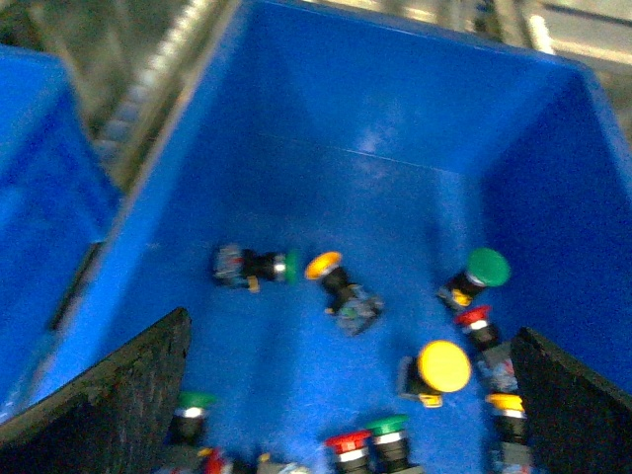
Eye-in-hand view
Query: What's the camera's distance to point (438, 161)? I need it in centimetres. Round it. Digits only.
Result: 50
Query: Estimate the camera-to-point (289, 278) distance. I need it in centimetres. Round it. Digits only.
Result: 38
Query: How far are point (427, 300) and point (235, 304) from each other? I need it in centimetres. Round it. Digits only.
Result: 19
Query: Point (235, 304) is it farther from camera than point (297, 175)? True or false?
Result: False
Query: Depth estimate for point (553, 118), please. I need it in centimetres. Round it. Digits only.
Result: 40
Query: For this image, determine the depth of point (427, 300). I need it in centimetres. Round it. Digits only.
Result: 41
